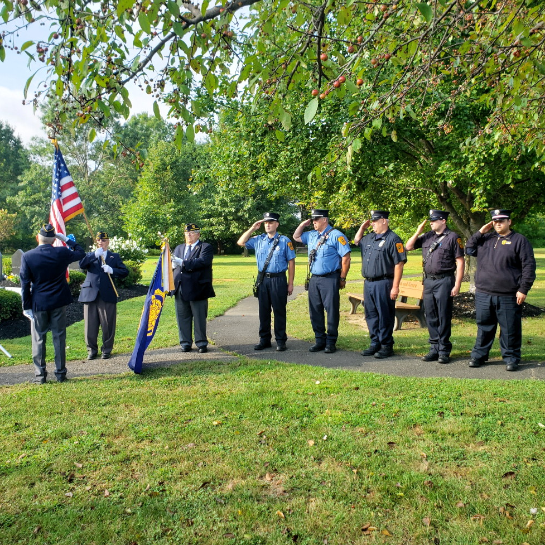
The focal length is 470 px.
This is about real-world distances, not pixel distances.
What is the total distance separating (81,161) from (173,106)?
177ft

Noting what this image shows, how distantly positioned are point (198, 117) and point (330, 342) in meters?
5.03

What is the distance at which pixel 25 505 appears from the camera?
11.2ft

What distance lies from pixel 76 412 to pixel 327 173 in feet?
20.5

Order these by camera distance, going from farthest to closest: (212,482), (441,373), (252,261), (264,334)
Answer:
(252,261) → (264,334) → (441,373) → (212,482)

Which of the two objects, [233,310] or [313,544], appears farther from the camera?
[233,310]

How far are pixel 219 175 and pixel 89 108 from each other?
10533mm

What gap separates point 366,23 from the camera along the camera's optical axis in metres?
7.97

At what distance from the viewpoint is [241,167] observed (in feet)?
40.9

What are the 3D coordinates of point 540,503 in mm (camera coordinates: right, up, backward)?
(1868, -1614, -3287)

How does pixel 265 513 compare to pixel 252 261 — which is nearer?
pixel 265 513

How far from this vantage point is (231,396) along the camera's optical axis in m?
5.58

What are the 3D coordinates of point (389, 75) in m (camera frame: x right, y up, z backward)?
(2.35, 3.95, -9.41)

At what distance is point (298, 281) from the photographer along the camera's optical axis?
22.4 metres

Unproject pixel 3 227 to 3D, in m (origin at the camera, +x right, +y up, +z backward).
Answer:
(-21.92, 3.69, -38.56)

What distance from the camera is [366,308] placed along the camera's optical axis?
7756 millimetres

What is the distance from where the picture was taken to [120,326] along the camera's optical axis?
35.2 ft

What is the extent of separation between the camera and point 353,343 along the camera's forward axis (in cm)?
862

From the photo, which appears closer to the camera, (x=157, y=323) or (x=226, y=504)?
(x=226, y=504)

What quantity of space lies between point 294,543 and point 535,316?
1147 cm

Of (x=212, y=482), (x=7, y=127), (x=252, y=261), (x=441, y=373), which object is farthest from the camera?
(x=7, y=127)

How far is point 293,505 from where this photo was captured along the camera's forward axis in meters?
3.37

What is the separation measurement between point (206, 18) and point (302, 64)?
76 centimetres
